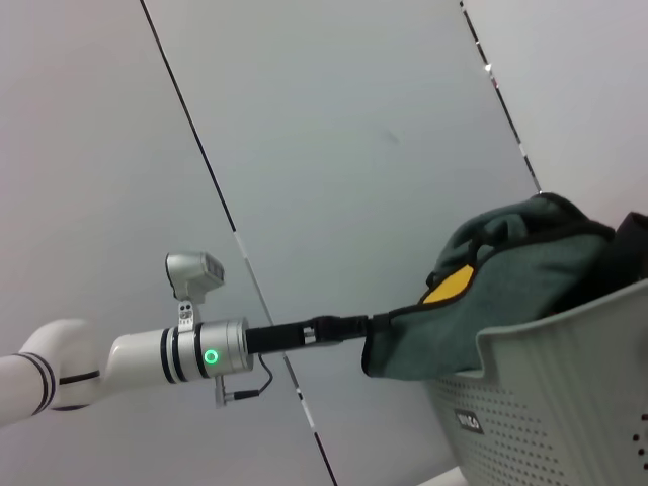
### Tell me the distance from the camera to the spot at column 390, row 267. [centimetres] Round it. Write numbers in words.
Seventy-six centimetres.

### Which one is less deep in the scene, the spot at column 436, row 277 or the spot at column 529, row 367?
The spot at column 529, row 367.

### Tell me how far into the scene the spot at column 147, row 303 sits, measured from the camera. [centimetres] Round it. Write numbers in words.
Seventy-one centimetres.

